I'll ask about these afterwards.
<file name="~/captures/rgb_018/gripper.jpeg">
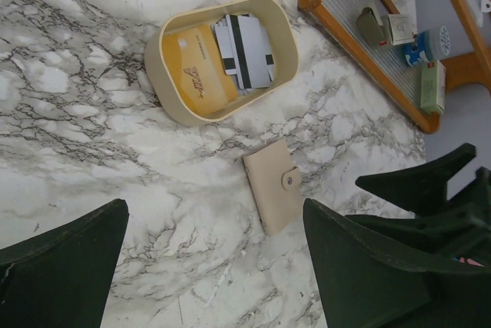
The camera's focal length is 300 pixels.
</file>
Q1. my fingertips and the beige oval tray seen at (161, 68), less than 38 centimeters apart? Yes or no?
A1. Yes

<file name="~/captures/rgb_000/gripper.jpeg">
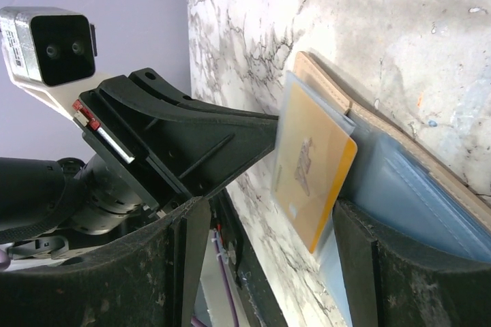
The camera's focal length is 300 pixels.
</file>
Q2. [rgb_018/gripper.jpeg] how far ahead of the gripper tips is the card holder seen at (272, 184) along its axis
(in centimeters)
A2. 14

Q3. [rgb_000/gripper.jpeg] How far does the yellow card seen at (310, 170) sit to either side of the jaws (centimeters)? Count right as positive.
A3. 2

